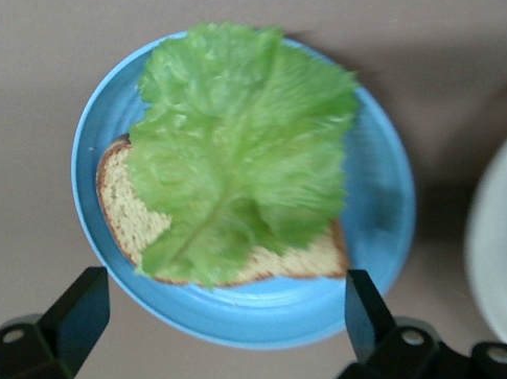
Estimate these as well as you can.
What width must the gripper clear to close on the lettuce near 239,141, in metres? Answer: 0.10 metres.
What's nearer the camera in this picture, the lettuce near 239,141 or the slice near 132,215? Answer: The lettuce.
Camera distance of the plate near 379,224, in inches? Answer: 8 inches.
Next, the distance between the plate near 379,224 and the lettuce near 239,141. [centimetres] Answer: 9 centimetres.
